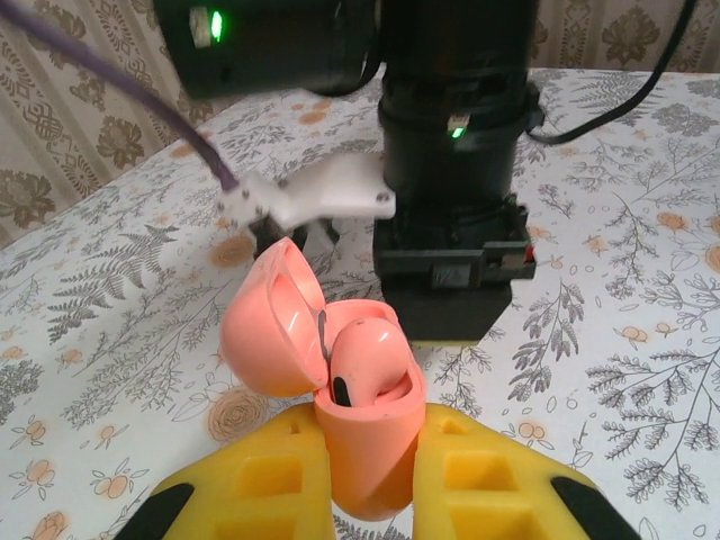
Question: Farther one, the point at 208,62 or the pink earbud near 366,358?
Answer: point at 208,62

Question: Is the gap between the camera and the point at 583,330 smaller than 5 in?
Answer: No

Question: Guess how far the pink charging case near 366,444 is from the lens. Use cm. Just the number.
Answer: 7.4

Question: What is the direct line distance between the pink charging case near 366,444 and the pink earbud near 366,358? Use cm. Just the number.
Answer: 1.5

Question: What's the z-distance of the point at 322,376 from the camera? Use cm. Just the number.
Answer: 7.9

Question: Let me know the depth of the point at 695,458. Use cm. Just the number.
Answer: 22.0

